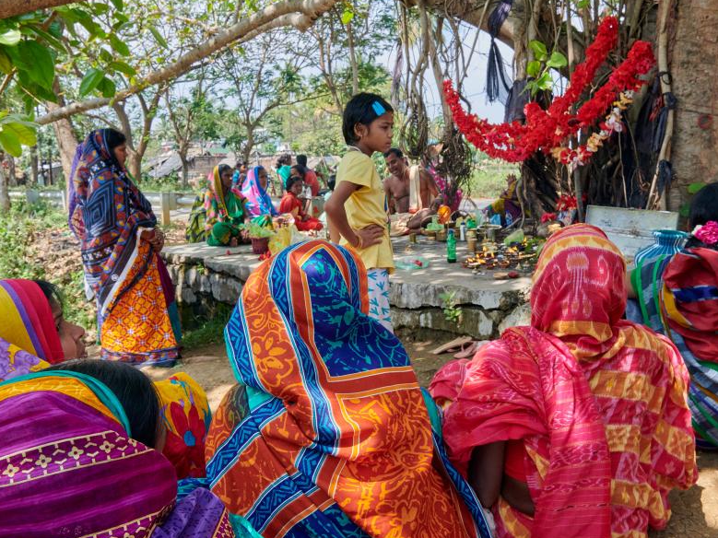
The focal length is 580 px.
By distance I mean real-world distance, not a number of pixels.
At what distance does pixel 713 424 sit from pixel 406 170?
7.25 m

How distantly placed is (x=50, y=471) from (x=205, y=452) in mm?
755

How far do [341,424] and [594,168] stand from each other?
489 centimetres

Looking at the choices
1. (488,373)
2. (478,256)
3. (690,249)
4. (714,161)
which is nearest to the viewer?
(488,373)

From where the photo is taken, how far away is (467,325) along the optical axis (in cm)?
468

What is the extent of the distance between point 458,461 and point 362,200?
5.56ft

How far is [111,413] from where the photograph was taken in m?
1.28

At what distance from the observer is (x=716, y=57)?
4.41m

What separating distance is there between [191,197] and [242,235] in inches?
506

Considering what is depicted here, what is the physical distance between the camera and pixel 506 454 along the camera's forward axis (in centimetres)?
202

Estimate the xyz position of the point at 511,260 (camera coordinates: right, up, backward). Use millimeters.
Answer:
(1427, 81, -5402)

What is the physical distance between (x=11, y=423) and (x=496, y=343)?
61.5 inches

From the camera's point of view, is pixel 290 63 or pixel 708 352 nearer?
pixel 708 352

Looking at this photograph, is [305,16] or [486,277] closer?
[486,277]

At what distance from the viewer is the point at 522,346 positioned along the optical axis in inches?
83.9

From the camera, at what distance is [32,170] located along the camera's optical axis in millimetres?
30051

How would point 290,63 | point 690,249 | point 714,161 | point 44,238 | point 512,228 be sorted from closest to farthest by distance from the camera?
point 690,249
point 714,161
point 512,228
point 44,238
point 290,63

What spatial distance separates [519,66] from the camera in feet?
19.5

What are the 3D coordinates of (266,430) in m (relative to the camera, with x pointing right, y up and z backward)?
(-0.26, -0.45, -1.62)

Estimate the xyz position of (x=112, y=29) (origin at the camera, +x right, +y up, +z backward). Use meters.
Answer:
(-1.10, 1.07, -2.64)

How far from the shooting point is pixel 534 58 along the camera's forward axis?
5595 mm

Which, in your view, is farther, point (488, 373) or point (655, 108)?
point (655, 108)

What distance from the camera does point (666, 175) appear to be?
15.5 feet
